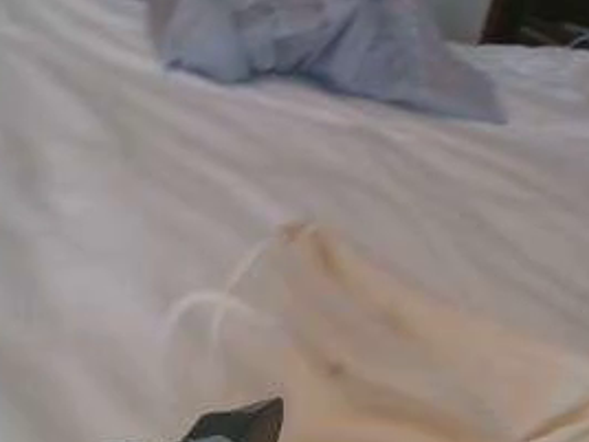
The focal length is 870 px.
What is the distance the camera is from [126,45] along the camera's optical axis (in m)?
0.854

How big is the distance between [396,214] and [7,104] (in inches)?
10.42

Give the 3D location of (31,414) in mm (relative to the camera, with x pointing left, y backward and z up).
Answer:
(89, -314, -66)

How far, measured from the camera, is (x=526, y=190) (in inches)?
27.25

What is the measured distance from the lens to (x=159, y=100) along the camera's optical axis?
70.3cm

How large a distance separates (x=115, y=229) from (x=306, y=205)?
0.128 meters

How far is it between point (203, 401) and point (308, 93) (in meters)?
0.549

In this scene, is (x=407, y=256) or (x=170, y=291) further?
(x=407, y=256)

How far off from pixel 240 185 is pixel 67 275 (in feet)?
0.510

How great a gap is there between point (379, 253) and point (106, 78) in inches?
13.18

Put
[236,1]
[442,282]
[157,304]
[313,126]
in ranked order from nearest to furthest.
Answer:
[157,304], [442,282], [313,126], [236,1]

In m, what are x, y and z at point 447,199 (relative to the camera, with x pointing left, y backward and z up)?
(-0.111, -0.621, 0.016)

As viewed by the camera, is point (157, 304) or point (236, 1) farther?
point (236, 1)

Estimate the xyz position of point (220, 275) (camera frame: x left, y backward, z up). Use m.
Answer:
(0.034, -0.431, -0.027)

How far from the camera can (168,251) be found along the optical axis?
0.444 metres

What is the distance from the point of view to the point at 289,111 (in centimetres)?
76.9

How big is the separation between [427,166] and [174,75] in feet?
0.807

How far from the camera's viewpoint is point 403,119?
2.726ft

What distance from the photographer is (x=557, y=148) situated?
90.7 centimetres

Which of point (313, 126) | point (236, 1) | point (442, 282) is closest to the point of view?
point (442, 282)

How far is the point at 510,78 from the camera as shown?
1392 millimetres

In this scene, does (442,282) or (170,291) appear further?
(442,282)

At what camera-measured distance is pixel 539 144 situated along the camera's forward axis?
913 millimetres
